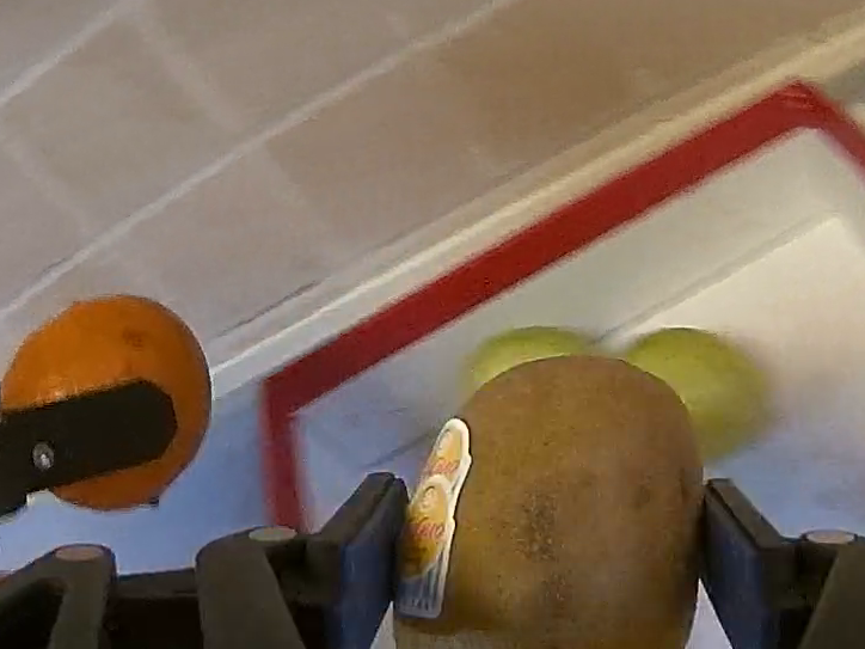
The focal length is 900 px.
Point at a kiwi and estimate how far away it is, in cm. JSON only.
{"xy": [552, 548], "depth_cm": 11.3}
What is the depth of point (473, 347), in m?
0.324
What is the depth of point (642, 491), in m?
0.120
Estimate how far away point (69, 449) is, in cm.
16.4
